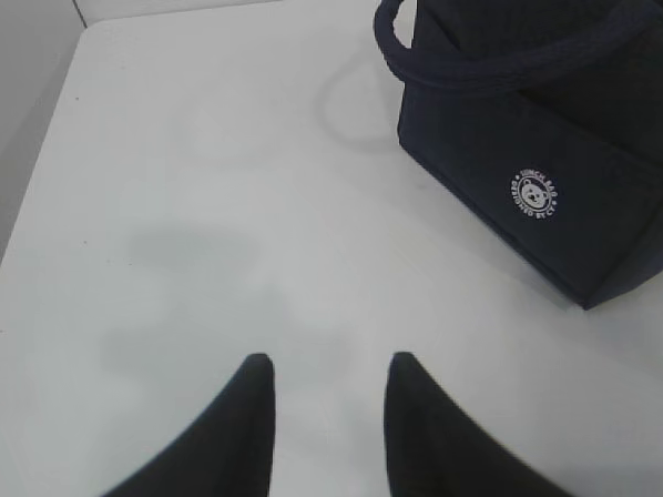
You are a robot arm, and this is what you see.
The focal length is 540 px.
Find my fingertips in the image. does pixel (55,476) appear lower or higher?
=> lower
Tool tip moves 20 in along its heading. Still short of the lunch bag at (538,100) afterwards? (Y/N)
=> N
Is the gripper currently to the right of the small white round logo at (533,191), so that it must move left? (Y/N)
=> N
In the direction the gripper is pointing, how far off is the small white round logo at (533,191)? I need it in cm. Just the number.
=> 24.4
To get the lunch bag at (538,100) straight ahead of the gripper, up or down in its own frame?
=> up
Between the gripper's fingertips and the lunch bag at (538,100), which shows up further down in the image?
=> the gripper's fingertips
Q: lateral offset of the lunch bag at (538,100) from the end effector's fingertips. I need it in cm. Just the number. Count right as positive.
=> 12.1
